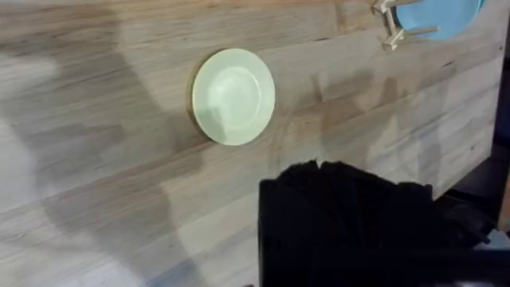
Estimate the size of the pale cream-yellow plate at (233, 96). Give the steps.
Physical size ≈ 11.4 cm
Edges: (231, 48), (231, 145)
Size in the image = 145 − 48 = 97 px
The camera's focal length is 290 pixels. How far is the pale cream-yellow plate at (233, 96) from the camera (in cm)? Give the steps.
Distance = focal length × physical size / size in the image = 290 × 11.4 / 97 = 34.1 cm
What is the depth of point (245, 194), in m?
0.396
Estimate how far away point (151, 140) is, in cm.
30.9
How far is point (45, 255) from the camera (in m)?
0.273
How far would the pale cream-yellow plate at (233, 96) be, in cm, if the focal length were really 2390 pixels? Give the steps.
Distance = focal length × physical size / size in the image = 2390 × 11.4 / 97 = 280.9 cm
